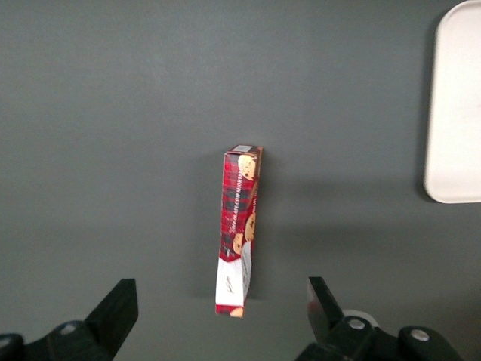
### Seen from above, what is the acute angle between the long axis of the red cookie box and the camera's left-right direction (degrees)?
86

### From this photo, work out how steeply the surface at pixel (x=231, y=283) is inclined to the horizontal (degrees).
3

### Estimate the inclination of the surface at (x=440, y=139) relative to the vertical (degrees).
90

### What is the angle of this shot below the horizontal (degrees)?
77

